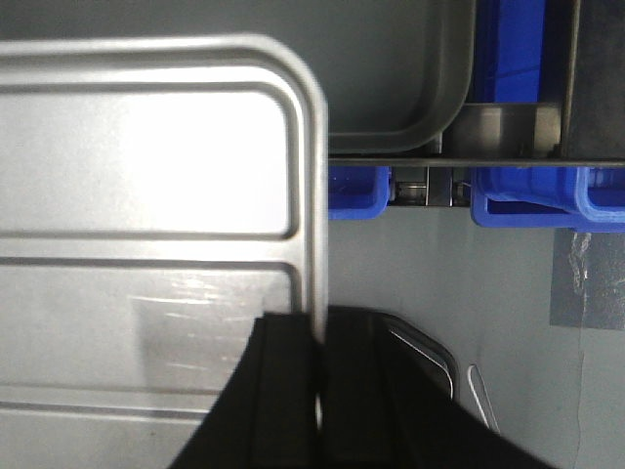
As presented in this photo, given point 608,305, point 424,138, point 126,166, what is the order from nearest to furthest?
point 126,166 → point 424,138 → point 608,305

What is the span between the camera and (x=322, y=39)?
0.836ft

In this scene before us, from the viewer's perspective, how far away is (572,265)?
104.0cm

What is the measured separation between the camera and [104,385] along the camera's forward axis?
0.151 m

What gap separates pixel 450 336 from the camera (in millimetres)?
1066

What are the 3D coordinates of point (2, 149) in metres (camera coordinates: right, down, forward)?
(-0.088, -0.020, 0.137)

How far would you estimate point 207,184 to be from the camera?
0.437 feet

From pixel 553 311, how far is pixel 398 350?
3.560 feet

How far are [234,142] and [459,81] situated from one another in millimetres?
150

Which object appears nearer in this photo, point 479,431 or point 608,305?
point 479,431

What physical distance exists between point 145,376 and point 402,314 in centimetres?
95.9

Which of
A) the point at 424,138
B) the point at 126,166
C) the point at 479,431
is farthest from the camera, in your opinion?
the point at 424,138

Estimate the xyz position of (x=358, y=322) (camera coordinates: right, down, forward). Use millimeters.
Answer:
(10, 23, 106)

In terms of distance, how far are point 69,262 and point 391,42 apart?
0.616ft

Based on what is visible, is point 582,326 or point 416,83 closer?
point 416,83

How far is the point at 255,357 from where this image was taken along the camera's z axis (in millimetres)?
97

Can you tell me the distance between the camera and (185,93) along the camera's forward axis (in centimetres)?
12.9

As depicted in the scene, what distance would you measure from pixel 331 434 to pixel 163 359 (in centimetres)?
8.4

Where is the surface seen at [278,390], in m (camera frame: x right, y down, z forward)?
(-0.006, 0.031, 0.086)

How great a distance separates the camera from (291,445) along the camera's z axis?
0.073 m

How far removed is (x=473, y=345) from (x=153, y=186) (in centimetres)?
105.0

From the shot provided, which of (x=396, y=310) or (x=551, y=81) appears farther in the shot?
(x=396, y=310)

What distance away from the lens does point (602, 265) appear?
3.428ft
